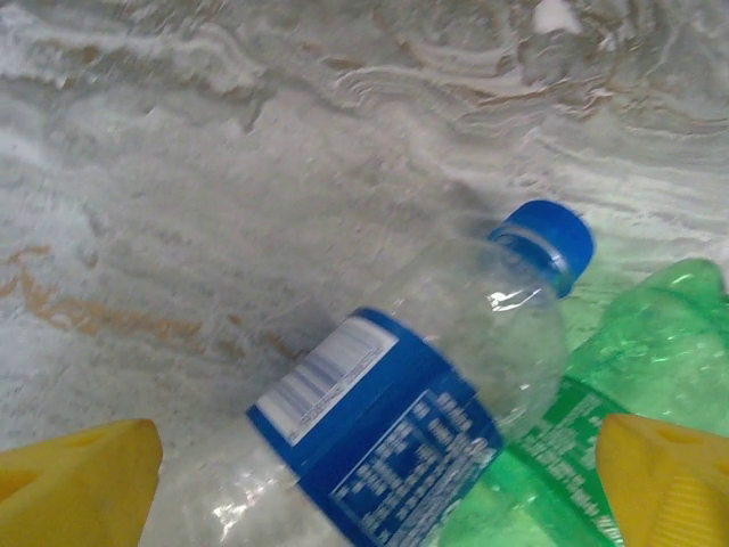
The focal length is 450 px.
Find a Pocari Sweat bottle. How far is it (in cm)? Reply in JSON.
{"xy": [368, 443], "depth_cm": 9.5}
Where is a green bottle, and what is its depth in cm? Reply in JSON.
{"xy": [654, 361], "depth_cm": 13.5}
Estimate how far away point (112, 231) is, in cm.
13.6
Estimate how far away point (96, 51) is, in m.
0.137
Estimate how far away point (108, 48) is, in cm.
13.8
